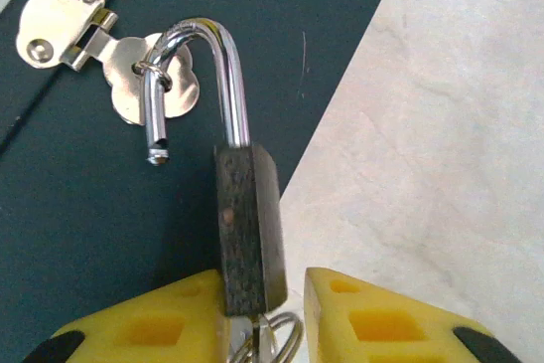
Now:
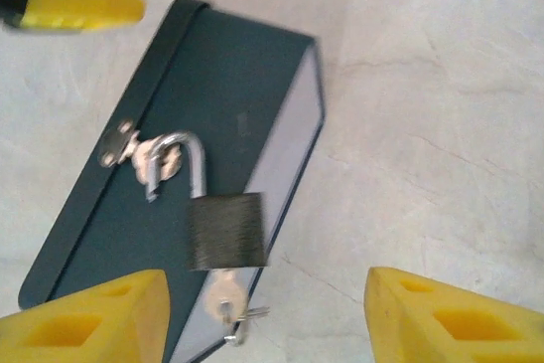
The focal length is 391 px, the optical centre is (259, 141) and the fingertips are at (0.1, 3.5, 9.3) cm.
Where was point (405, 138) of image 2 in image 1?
[354, 112]
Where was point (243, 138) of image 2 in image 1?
[303, 74]
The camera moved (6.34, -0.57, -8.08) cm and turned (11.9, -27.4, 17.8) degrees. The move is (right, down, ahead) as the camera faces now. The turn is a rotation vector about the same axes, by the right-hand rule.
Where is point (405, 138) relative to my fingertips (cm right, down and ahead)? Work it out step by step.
In image 1: (354, 112)
Lens distortion: small
Without the rotation = (354, 112) rotated by (-11.9, 27.4, -17.8) degrees = (591, 127)
Shift in x = 591 - 405 = 186 px
Pixels from centre = 591 - 259 = 332 px
Depth = (focal length · move right - pixels from centre · move ahead) / shift = (391 · 6.34 - 332 · (-8.08)) / 186 = (2478.94 - (-2682.56)) / 186 = 5161.5 / 186 = 27.8 cm
Right of the camera = (x - centre x) · depth / focal length = (405 - 259) · 27.8 / 391 = 10.4 cm
Down from the camera = (y - centre y) · depth / focal length = (138 - 141) · 27.8 / 391 = -0.2 cm
Offset = (right, down, depth) - fingertips = (10.4, -0.2, 27.8) - (0.1, 3.5, 9.3) = (10.3, -3.7, 18.5) cm
If I closed now, would that point be between the fingertips? no
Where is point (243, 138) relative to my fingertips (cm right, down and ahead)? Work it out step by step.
In image 1: (303, 74)
Lens distortion: small
Without the rotation = (303, 74) rotated by (-11.9, 27.4, -17.8) degrees = (500, 107)
Shift in x = 500 - 243 = 257 px
Pixels from centre = 500 - 259 = 241 px
Depth = (focal length · move right - pixels from centre · move ahead) / shift = (391 · 6.34 - 241 · (-8.08)) / 257 = (2478.94 - (-1947.28)) / 257 = 4426.22 / 257 = 17.2 cm
Right of the camera = (x - centre x) · depth / focal length = (243 - 259) · 17.2 / 391 = -0.7 cm
Down from the camera = (y - centre y) · depth / focal length = (138 - 141) · 17.2 / 391 = -0.1 cm
Offset = (right, down, depth) - fingertips = (-0.7, -0.1, 17.2) - (0.1, 3.5, 9.3) = (-0.8, -3.6, 7.9) cm
If I closed now, would that point be between the fingertips? no
